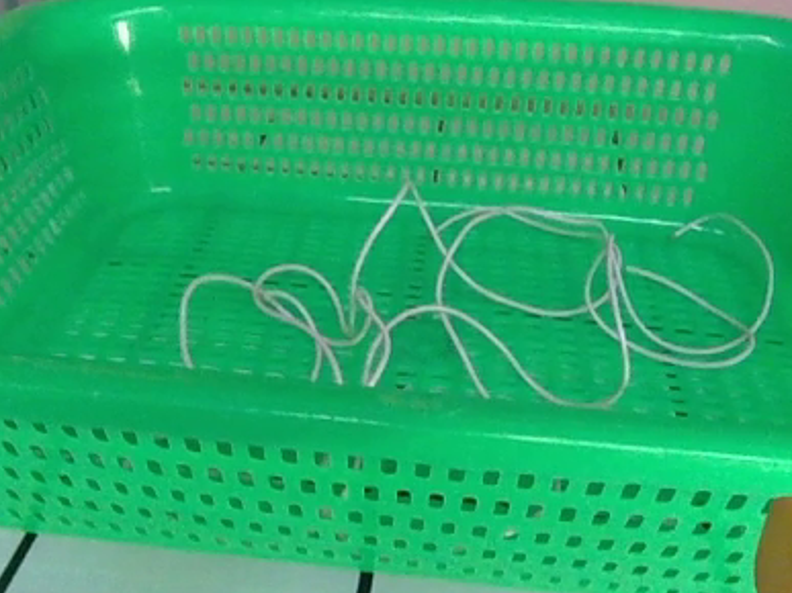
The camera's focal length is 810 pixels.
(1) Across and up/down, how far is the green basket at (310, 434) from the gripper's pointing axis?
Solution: Left 0.8 cm and down 2.7 cm
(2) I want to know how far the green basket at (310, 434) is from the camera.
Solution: 15.2 cm
